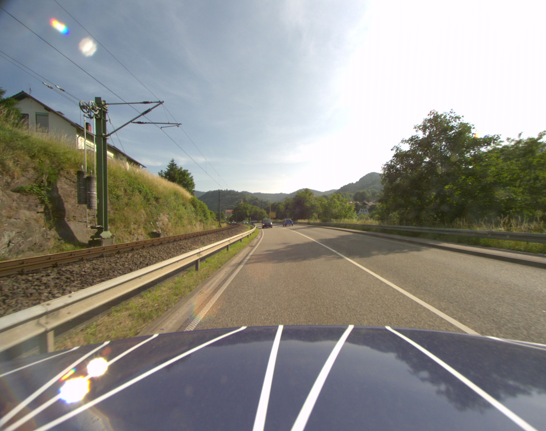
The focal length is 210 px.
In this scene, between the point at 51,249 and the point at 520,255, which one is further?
the point at 51,249

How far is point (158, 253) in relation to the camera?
25.2ft

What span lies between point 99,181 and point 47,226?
288 cm

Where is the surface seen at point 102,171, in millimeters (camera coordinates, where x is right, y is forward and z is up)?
(-8833, 11278, 2271)

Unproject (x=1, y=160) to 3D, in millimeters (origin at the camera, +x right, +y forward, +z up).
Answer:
(-9885, 8099, 1983)

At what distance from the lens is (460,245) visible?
28.8 ft

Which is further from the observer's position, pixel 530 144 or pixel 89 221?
pixel 530 144

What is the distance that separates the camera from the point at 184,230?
2235 centimetres

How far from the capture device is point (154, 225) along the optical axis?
16.8 m

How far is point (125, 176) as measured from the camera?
1719cm

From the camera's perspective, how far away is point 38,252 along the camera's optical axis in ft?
29.5

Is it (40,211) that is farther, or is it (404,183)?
(404,183)

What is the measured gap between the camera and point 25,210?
888 cm

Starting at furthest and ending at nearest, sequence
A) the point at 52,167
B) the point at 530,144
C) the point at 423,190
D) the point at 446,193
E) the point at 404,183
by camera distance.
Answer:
1. the point at 530,144
2. the point at 404,183
3. the point at 423,190
4. the point at 446,193
5. the point at 52,167

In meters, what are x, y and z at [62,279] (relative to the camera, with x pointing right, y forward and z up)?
(-4.25, 4.37, -1.30)

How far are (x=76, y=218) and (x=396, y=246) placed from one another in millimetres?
16240

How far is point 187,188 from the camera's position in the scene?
165 feet

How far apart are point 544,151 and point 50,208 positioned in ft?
128

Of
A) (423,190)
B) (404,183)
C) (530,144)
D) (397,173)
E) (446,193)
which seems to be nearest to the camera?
(446,193)

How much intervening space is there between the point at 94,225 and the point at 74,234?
1108 millimetres

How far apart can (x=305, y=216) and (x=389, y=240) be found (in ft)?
150

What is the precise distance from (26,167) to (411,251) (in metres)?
16.4

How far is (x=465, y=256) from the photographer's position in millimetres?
6995
